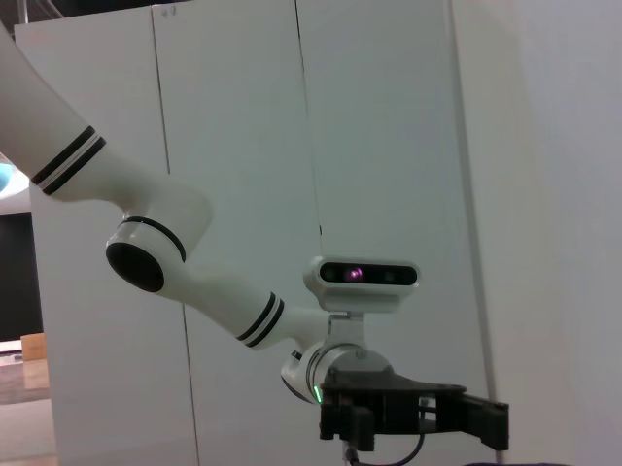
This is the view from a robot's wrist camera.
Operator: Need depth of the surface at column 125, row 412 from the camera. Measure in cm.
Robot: 142.7 cm.
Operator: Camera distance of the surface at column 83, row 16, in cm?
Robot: 142.6 cm.
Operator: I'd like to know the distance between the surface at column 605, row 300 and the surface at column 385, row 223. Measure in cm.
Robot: 61.7 cm.
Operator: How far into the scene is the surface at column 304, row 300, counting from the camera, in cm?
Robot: 140.7 cm.
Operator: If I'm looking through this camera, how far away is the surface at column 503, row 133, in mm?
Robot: 1133 mm.
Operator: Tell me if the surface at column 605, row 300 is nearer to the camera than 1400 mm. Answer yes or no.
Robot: Yes.
